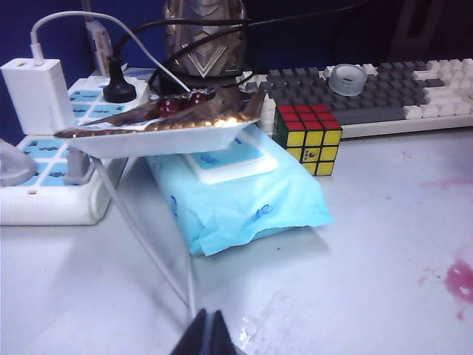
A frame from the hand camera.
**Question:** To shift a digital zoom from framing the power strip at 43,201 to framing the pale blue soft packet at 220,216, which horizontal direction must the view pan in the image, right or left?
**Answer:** right

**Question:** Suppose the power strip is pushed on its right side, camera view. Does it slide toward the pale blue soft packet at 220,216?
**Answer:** no

